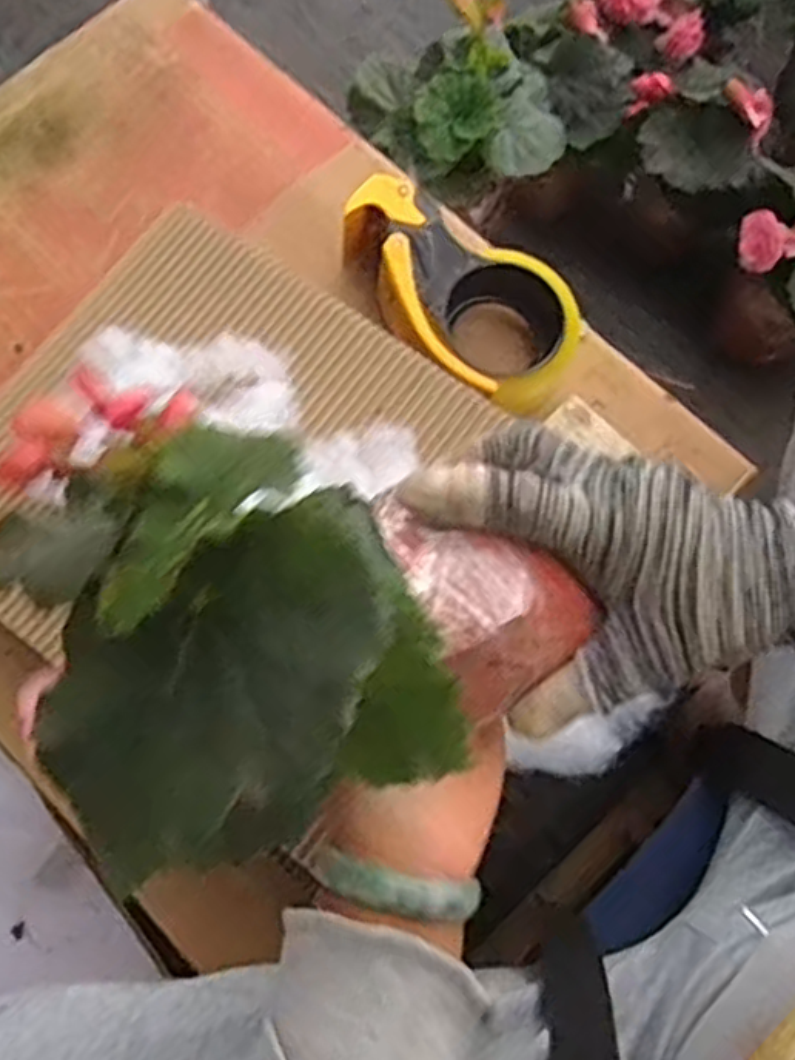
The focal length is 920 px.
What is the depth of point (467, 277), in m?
0.555
